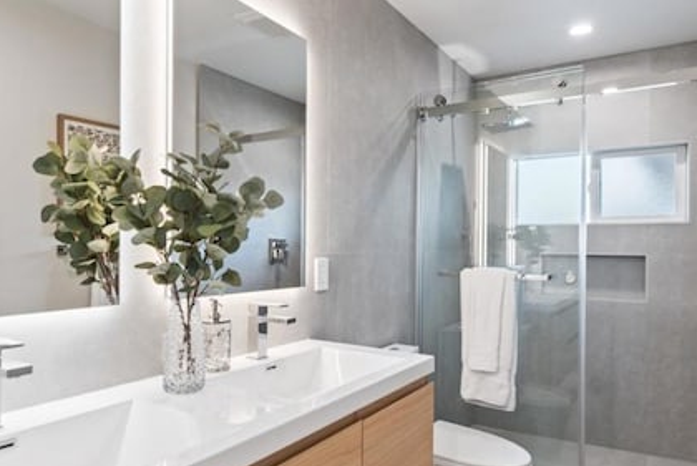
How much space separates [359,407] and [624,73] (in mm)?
2966

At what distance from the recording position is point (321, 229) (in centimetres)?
205

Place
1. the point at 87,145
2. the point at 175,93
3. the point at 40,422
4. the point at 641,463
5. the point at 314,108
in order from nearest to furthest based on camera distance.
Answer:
1. the point at 40,422
2. the point at 87,145
3. the point at 175,93
4. the point at 314,108
5. the point at 641,463

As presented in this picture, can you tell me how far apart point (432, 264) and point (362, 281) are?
0.61 m

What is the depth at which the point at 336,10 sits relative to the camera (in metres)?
2.20

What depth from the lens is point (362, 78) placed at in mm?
2359

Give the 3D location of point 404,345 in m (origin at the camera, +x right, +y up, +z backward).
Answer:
(0.27, -0.54, -2.58)

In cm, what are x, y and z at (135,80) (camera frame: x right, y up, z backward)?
(-54, 39, -137)

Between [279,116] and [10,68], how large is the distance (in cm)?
88

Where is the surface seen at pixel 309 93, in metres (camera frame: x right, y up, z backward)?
(-0.15, 0.52, -2.02)

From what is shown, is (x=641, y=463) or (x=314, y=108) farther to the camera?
(x=641, y=463)

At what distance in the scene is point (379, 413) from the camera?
4.47 feet

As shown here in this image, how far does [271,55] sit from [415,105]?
3.78 ft

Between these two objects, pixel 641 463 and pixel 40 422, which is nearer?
pixel 40 422

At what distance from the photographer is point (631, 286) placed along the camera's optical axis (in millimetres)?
3291

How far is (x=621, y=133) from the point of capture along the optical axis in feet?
11.0

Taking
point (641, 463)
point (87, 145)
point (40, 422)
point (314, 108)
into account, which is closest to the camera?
point (40, 422)

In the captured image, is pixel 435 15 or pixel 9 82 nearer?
pixel 9 82

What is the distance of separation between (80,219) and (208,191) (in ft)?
0.97

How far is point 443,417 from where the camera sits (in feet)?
9.32

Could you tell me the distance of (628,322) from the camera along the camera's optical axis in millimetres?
3257

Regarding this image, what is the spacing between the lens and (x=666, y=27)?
2.92 metres

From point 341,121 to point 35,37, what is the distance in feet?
3.95
